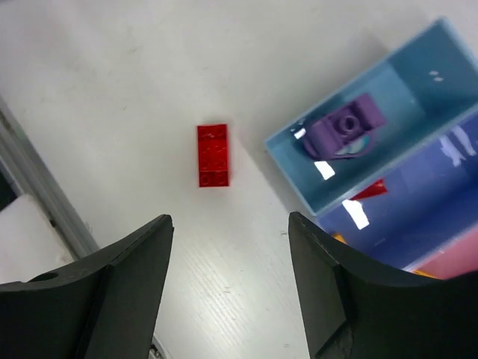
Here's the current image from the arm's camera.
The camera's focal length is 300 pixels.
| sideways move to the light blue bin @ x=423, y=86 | Right: 18 cm. |
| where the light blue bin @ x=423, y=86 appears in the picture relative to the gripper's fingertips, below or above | Above. |
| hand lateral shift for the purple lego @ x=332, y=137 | Right: 8 cm. |
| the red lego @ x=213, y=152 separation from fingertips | 16 cm. |
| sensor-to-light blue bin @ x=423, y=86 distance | 28 cm. |
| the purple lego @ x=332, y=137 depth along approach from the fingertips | 10 cm. |
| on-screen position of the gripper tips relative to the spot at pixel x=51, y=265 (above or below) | Above. |
